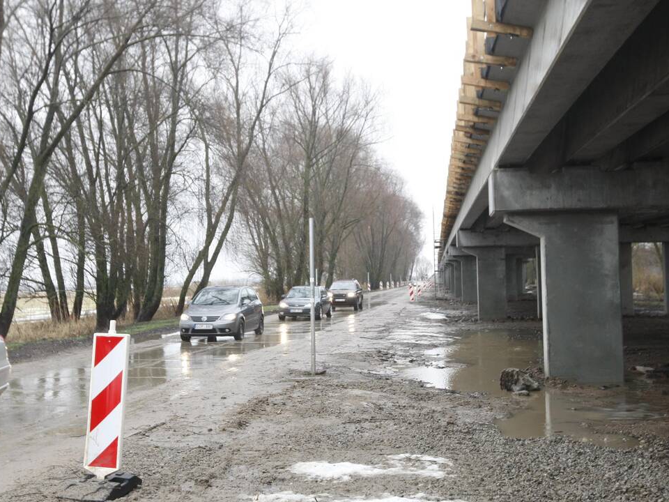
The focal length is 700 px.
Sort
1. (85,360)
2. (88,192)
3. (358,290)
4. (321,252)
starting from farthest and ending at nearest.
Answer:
(321,252) → (358,290) → (88,192) → (85,360)

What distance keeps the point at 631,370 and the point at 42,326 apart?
60.5 ft

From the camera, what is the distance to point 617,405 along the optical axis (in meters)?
9.20

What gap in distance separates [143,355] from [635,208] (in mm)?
11081

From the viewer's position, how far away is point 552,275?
11114mm

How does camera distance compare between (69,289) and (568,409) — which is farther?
(69,289)

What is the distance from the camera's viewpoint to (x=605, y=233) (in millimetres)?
11127

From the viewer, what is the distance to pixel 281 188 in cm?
4941

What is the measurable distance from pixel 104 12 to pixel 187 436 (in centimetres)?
1397

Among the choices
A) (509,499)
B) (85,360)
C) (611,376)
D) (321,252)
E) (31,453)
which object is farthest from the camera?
(321,252)

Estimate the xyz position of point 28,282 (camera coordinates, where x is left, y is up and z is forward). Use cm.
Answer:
(941, -95, 2132)

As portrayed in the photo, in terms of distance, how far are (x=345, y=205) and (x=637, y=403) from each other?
47262 millimetres

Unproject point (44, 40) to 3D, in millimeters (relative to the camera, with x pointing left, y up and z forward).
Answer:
(7878, 5703, 18794)

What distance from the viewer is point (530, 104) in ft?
24.1

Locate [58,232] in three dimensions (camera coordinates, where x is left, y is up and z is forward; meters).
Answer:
(8.10, 0.54, 20.31)

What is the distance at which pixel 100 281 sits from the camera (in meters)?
24.9

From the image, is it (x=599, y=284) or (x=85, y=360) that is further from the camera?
(x=85, y=360)

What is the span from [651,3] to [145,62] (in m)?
24.0

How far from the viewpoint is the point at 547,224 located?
37.2ft

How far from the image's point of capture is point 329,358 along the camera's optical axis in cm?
1490

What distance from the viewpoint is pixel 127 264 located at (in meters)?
23.4

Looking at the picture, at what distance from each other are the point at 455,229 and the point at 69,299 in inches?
669

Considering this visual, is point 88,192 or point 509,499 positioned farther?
point 88,192
